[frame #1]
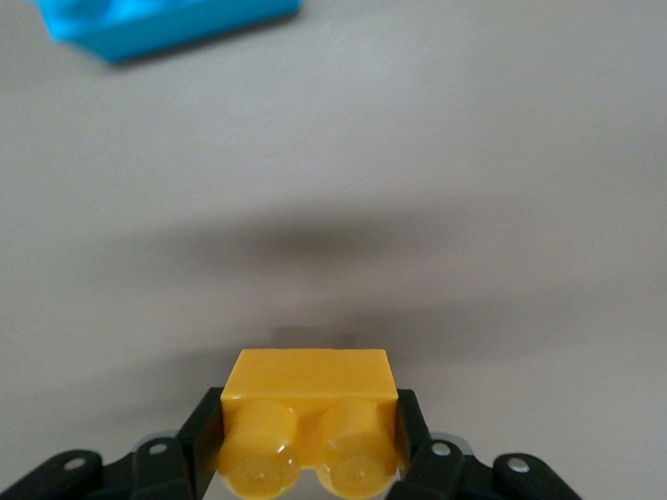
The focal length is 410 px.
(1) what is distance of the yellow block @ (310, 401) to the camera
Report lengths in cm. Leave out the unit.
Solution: 14.0
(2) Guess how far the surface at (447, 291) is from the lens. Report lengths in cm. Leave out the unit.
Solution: 21.8
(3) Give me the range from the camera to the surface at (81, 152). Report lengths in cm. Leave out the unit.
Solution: 18.7
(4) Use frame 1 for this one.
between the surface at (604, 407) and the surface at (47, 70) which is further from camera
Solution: surface at (604, 407)
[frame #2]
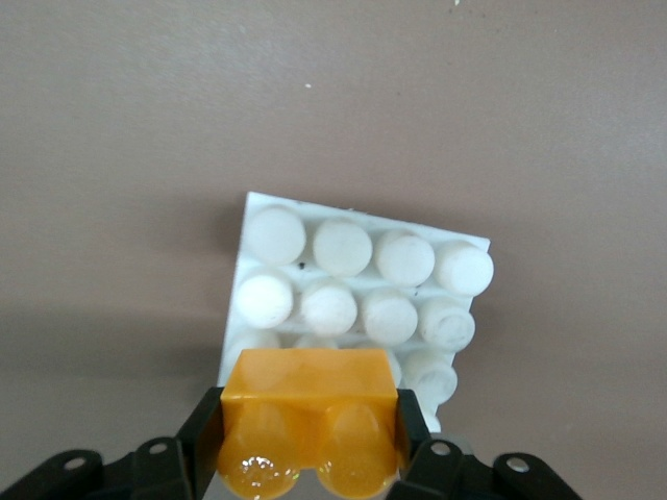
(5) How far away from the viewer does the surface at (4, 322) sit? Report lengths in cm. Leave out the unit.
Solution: 20.1
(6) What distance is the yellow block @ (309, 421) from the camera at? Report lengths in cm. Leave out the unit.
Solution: 13.9
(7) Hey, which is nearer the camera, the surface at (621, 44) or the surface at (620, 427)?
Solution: surface at (621, 44)
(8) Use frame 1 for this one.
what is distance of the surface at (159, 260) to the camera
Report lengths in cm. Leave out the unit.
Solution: 20.1
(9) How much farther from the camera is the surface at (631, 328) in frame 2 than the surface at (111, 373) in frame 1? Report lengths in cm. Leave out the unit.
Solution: 3.4
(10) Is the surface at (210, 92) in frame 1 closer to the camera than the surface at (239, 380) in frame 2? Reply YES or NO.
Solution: NO
